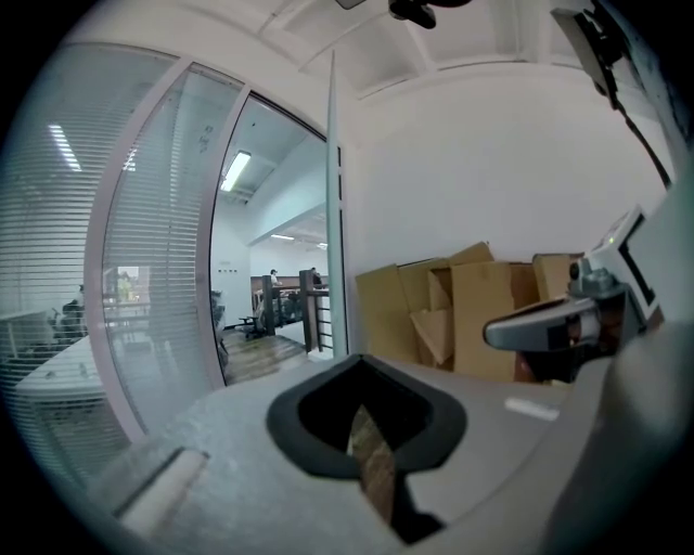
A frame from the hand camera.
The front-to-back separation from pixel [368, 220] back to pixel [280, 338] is 160 centimetres.
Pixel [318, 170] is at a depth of 209 centimetres.
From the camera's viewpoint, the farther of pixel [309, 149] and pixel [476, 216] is pixel [309, 149].
